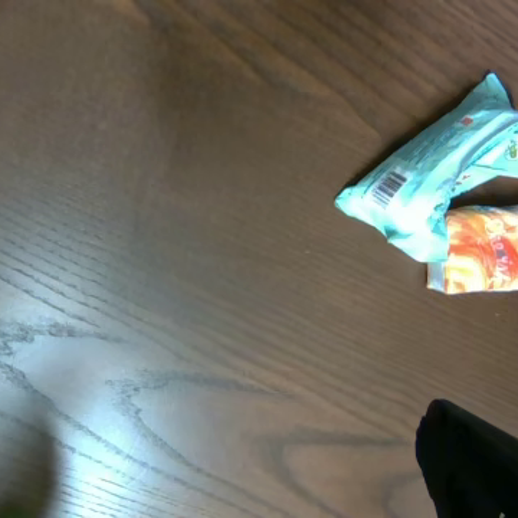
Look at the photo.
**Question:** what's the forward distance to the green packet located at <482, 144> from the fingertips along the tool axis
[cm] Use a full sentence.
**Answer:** The fingertips would come level with the green packet located at <482, 144> after a forward move of 19.3 cm.

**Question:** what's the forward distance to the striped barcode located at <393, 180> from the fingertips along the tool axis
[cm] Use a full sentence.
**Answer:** The fingertips would come level with the striped barcode located at <393, 180> after a forward move of 20.0 cm.

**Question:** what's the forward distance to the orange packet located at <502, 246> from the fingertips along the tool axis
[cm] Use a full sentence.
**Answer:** The fingertips would come level with the orange packet located at <502, 246> after a forward move of 19.4 cm.

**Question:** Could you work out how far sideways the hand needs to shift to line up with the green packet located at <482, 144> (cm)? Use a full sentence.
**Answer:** Compared with the fingertips, the green packet located at <482, 144> sits off to the side by 15.9 cm right.

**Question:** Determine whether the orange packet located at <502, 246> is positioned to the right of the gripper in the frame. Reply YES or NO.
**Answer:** YES.

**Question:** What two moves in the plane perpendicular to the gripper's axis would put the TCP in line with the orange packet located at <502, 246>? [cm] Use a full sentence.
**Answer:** The sideways and vertical offset from the gripper's axis to the orange packet located at <502, 246> is 18.9 cm right and 4.8 cm down.

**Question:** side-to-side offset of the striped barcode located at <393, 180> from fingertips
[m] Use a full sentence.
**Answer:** Measured sideways from the fingers, the position of the striped barcode located at <393, 180> is 0.115 m right.

